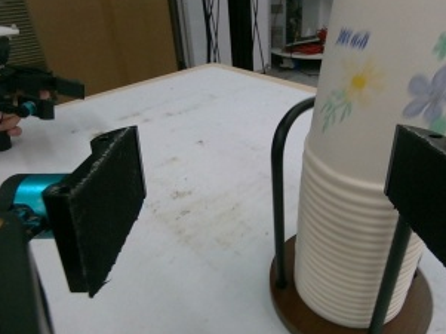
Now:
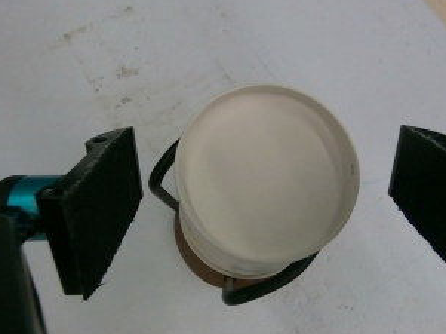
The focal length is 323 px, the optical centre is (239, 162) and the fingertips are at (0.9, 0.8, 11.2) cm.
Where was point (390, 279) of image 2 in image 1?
out of view
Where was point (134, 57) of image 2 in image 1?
[185, 184]
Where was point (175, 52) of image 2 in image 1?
[221, 175]
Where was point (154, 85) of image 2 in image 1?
[210, 197]
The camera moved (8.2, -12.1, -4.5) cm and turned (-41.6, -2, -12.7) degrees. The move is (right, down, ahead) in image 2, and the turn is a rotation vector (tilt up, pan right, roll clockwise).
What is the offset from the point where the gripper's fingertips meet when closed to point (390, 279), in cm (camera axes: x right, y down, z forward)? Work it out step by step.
In image 1: out of view, so can't triangulate
Depth ≈ 26.9 cm
Right of the camera ≈ 12.7 cm
Down from the camera ≈ 9.9 cm
Offset = (right, down, depth) - fingertips = (12.7, 9.9, 26.9) - (0.9, 0.8, 11.2) = (11.8, 9.1, 15.7) cm
If I closed now, would that point be between the fingertips? no
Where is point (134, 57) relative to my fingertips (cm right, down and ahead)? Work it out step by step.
In image 1: (185, 184)
Lens distortion: small
Corrected for the turn = (185, 184) rotated by (41.6, 2, 12.7) degrees = (211, -101)
Disparity in y = -101 - 57 = -158 px
Pixels from centre = -101 - 162 = -263 px
Depth = (focal length · move down - pixels from centre · move ahead) / disparity = (323 · (-12.1) - (-263) · (-4.5)) / (-158) = (-3908.3 - 1183.5) / (-158) = -5091.8 / (-158) = 32.2 cm
Right of the camera = (x - centre x) · depth / focal length = (134 - 239) · 32.2 / 323 = -10.5 cm
Down from the camera = (y - centre y) · depth / focal length = (57 - 162) · 32.2 / 323 = -10.5 cm
Offset = (right, down, depth) - fingertips = (-10.5, -10.5, 32.2) - (0.9, 0.8, 11.2) = (-11.4, -11.3, 21.0) cm
If I closed now, would that point be between the fingertips? no
